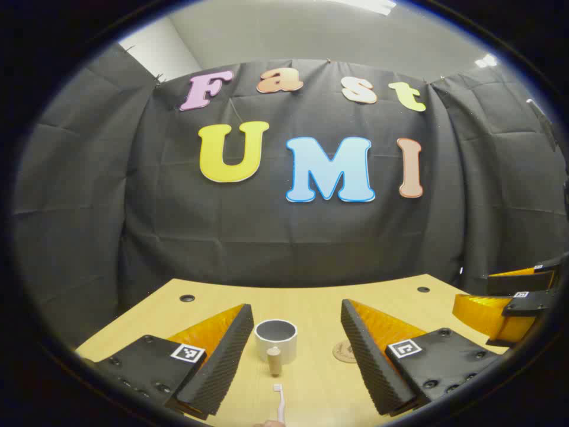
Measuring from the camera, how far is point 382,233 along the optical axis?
2.428ft

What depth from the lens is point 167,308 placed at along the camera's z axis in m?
0.47

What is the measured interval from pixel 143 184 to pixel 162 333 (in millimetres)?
766

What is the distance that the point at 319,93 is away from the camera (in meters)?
0.74

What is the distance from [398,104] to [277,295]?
1.12m

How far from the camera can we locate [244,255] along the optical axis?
738 mm

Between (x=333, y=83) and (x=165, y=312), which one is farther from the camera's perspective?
(x=333, y=83)

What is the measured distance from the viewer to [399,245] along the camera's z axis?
0.73 meters

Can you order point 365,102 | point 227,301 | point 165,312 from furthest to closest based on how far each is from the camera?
point 365,102
point 227,301
point 165,312

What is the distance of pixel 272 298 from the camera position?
60.9 cm

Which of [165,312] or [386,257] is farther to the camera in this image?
[386,257]

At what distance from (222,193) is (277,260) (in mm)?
381

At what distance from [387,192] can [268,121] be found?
62.8cm

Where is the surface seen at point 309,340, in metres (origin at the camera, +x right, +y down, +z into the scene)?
(0.061, 0.365, 0.376)

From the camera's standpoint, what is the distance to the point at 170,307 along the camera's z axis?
482 millimetres

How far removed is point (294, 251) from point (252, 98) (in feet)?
2.71

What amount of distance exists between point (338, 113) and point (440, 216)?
2.309ft

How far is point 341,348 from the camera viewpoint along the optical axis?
32.9 cm

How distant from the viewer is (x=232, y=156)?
0.75m

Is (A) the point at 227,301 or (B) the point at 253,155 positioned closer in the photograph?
(A) the point at 227,301

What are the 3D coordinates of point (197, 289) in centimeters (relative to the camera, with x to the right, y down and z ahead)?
(-35.1, 33.9, 64.0)

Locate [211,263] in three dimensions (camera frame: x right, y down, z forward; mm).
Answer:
(-309, 238, 736)

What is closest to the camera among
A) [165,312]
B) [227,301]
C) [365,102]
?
[165,312]
